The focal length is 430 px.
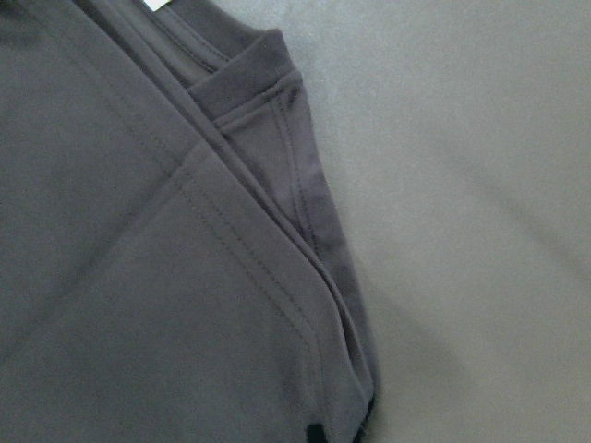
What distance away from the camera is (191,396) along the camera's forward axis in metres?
0.16

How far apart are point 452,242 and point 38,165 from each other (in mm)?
169

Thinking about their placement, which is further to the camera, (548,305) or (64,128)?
(64,128)

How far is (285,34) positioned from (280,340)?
0.12m

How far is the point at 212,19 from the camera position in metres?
0.18

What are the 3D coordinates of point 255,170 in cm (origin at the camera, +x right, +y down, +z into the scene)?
(-1.6, -1.9, 16.6)

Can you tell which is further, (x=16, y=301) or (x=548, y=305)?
(x=16, y=301)

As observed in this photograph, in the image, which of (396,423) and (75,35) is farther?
(75,35)

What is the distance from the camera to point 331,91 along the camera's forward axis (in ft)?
0.55

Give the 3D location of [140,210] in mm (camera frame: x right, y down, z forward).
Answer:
(-62, -4, 170)

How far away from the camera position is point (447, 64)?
164mm

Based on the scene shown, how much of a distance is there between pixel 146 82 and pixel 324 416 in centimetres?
14.7

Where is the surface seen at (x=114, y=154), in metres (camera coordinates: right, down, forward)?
(-0.075, -0.027, 0.174)

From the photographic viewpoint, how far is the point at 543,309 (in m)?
0.15

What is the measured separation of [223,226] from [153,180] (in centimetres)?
3.5

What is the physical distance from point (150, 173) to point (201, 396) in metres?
0.09

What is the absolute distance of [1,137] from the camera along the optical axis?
0.18 m

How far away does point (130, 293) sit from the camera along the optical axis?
0.17 metres

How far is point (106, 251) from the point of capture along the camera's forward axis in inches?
6.68

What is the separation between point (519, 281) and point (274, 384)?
0.10 m

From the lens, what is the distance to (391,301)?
15.7 cm
